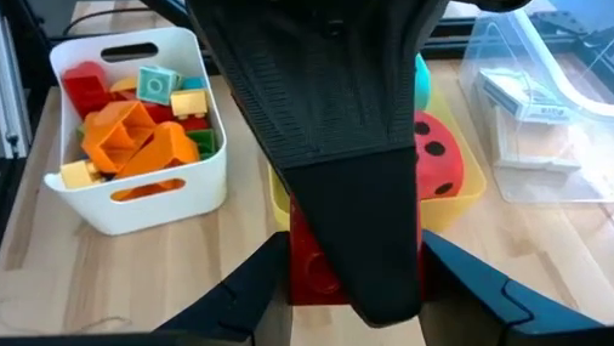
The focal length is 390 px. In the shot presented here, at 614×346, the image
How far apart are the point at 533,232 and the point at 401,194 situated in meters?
0.369

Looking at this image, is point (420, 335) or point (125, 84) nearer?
point (420, 335)

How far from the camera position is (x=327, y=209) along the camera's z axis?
0.269 feet

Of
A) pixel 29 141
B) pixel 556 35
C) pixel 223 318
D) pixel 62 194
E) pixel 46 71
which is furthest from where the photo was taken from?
pixel 556 35

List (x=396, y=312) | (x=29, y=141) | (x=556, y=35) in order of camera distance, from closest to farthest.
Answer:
(x=396, y=312), (x=29, y=141), (x=556, y=35)

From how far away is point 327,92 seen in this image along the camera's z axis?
79 mm

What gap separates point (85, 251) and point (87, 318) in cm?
6.2

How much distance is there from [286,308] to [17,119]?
1.455 feet

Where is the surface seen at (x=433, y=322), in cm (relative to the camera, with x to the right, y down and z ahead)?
(2.8, 3.3, 8.5)

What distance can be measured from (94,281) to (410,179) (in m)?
0.335

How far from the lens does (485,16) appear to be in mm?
443

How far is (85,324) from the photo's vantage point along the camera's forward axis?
31.2 cm

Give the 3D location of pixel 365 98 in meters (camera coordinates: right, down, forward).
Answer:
(0.012, -0.015, 0.080)

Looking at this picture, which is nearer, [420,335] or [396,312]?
[396,312]

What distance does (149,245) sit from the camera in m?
0.357

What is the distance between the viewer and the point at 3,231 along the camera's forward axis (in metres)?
0.360

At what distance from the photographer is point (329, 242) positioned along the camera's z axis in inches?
3.27

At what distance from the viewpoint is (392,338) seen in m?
0.314

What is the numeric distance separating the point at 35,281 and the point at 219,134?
19.5cm

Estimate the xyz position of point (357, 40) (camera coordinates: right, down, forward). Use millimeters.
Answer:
(10, -26, 79)

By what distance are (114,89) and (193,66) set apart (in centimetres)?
8.6

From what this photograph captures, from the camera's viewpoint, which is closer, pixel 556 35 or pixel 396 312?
pixel 396 312

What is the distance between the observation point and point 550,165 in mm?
411
